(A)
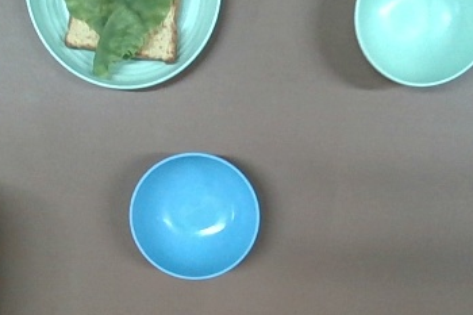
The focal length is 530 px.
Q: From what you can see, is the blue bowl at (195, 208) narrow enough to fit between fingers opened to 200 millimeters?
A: Yes
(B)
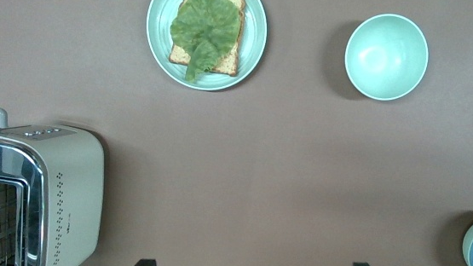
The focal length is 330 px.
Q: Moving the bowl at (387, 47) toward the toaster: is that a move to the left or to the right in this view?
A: Left
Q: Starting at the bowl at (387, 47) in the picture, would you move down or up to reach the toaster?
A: Down
